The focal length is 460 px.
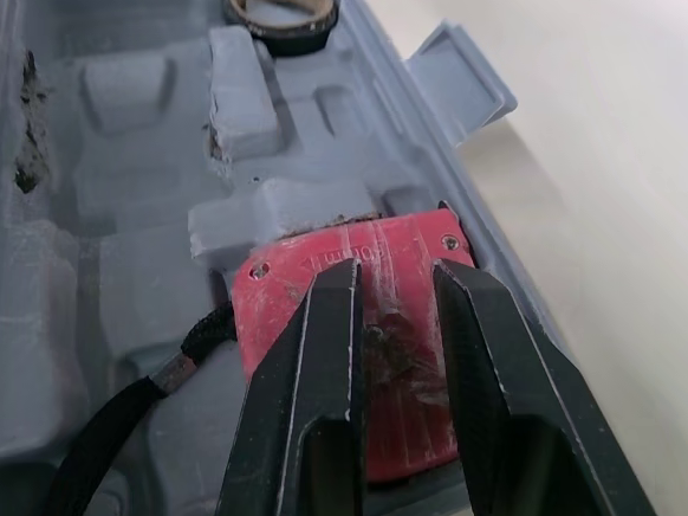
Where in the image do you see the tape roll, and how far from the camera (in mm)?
(283, 14), 160 mm

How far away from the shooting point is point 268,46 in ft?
0.504

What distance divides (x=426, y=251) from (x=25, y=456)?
0.083m

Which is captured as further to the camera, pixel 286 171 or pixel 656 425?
pixel 286 171

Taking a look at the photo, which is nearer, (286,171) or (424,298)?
(424,298)

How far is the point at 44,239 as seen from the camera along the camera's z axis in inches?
4.00

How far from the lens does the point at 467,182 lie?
11.7cm

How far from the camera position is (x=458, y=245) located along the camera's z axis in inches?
4.16

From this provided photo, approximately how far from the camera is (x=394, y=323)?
0.307 feet

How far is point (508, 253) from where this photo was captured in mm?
107

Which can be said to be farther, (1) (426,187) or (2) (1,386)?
(1) (426,187)

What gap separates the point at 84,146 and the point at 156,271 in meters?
0.048

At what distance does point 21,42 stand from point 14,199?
0.058m

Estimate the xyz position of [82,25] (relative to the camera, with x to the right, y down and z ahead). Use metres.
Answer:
(-0.086, -0.076, 0.153)

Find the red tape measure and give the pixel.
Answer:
[283, 273]

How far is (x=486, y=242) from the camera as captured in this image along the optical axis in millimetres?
109

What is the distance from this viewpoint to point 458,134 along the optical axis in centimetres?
13.4

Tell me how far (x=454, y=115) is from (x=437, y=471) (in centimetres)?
9.8

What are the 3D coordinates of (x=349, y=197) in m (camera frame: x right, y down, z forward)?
(0.001, -0.015, 0.118)
